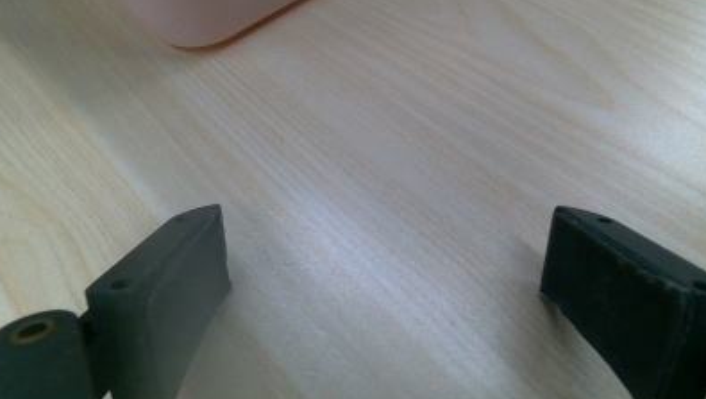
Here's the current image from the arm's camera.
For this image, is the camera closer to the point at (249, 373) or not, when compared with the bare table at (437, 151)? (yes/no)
yes
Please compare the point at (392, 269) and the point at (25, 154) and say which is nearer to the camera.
the point at (392, 269)
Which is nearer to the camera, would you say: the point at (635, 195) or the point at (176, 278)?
the point at (176, 278)
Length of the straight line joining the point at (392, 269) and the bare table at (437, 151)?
2.0 in
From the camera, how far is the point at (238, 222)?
5.7 in
